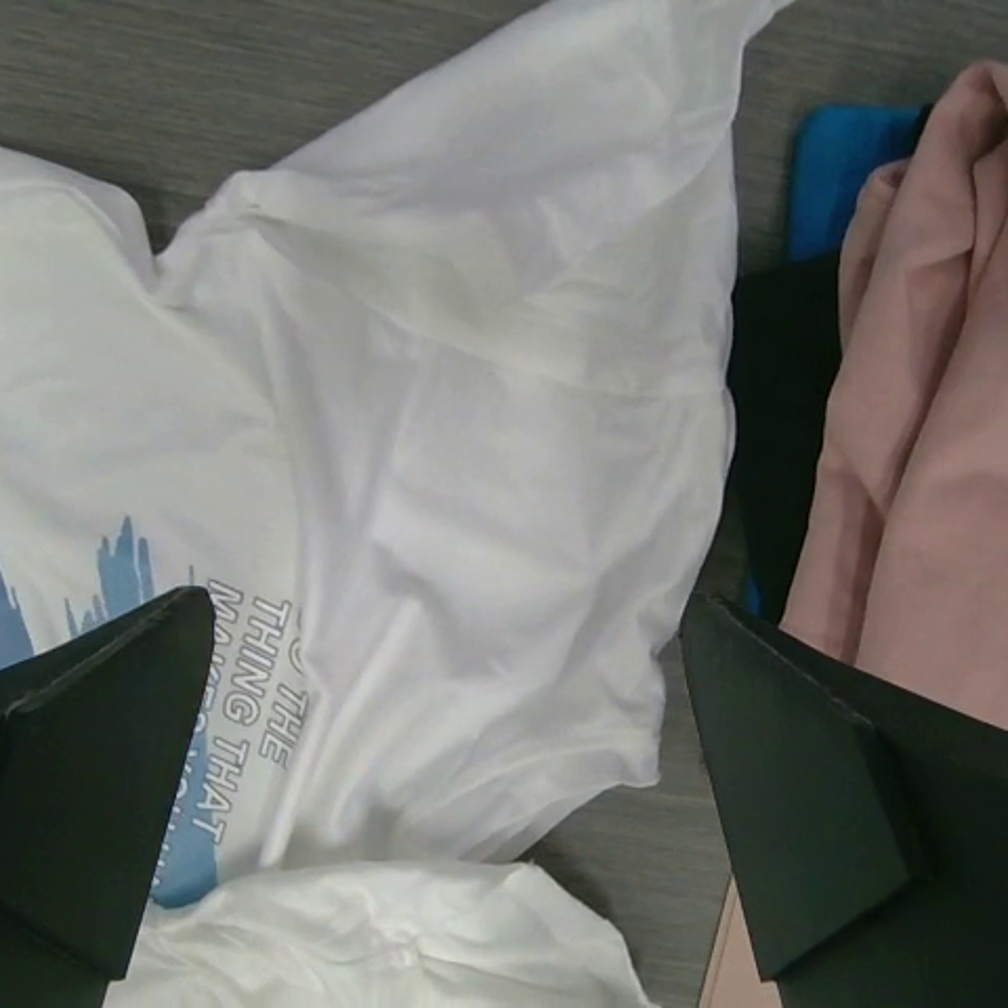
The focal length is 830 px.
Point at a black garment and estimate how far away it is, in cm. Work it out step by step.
Pixel: (786, 324)
Edges: (785, 267), (785, 597)
Size in the image = 597 − 267 = 330 px
Actual size ≈ 10.2 cm
Distance from the camera = focal length × actual size / size in the image = 830 × 10.2 / 330 = 25.7 cm
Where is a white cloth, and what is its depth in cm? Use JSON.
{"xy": [366, 935], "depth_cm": 29.2}
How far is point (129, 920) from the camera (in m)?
0.113
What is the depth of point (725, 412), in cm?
25.7
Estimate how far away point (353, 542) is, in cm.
28.1
